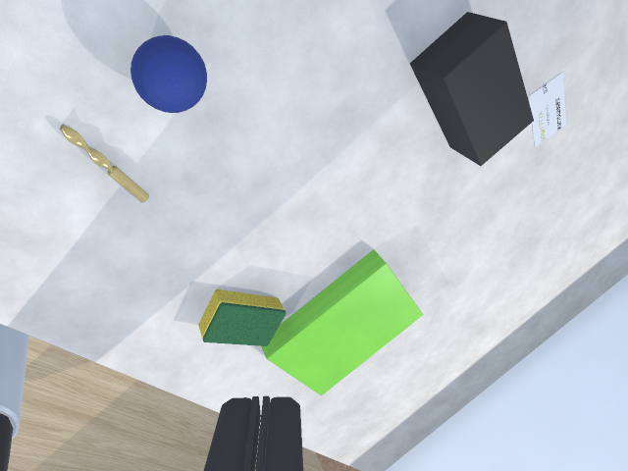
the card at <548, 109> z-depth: 22.9 inches.
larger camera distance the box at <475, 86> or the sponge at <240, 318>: The sponge.
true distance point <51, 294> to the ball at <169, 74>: 10.3 inches.
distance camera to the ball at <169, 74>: 12.6 inches.
